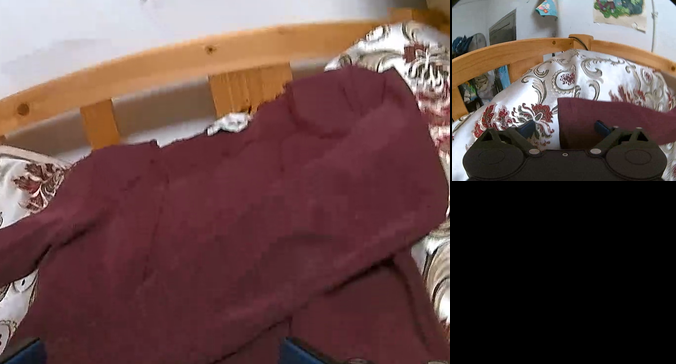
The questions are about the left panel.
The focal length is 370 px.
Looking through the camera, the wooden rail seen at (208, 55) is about 48 cm away.
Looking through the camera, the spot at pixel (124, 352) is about 22 cm away.
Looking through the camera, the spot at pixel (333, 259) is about 24 cm away.
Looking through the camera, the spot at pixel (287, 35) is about 48 cm away.
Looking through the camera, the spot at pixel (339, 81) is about 39 cm away.
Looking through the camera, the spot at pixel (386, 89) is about 34 cm away.
